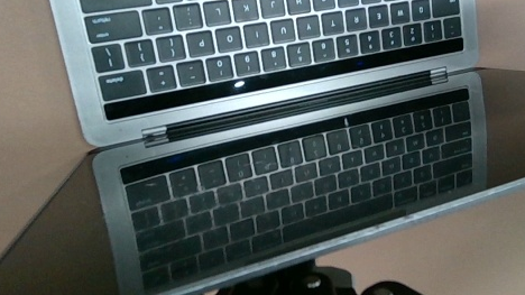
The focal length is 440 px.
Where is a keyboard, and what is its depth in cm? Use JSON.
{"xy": [213, 208], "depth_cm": 15.9}
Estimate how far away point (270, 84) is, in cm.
31.2
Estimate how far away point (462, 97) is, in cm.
27.8
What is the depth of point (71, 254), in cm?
13.6
